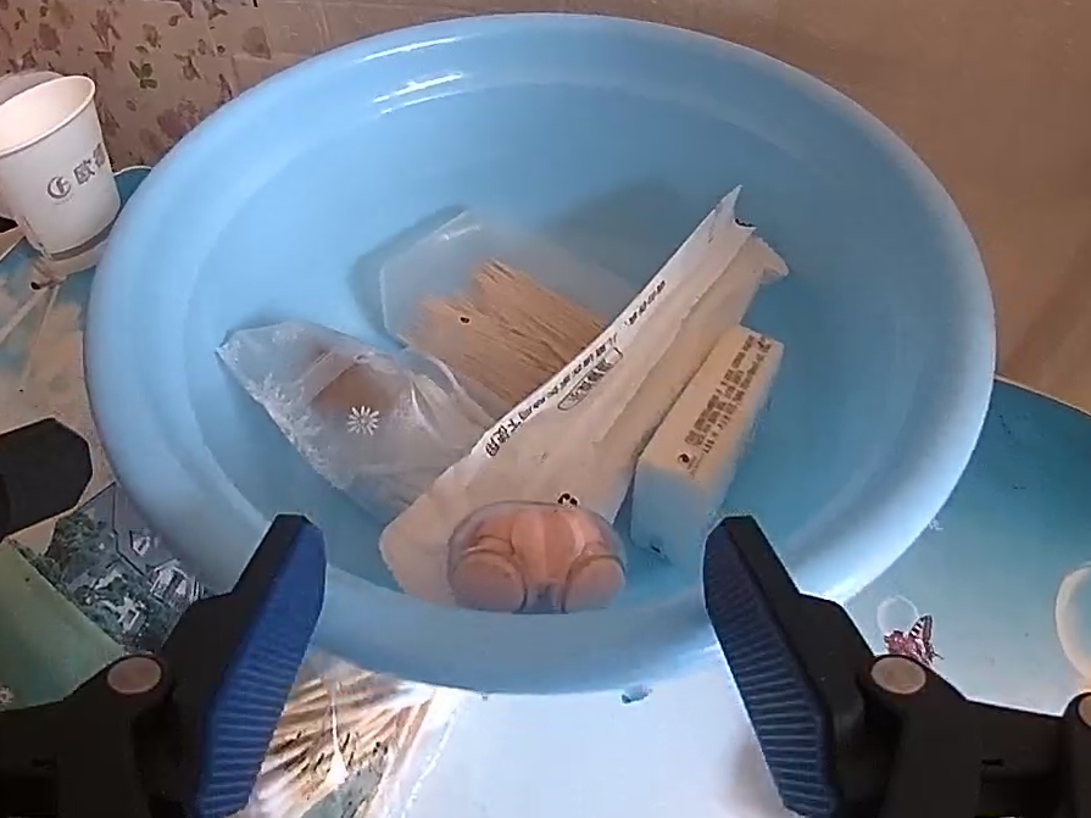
camera proximity the toothpick box near (501, 323) vs the long white packet near (635, 348): The long white packet
distant one of the pink case near (538, 558), the paper cup near (50, 177): The paper cup
the small white box near (714, 427) est. width: 1.0 in
the small white box near (714, 427) to the long white packet near (635, 348) straight line: 1.6 in
d(the blue basin near (940, 274), the toothpick box near (501, 323)): 6.3 in
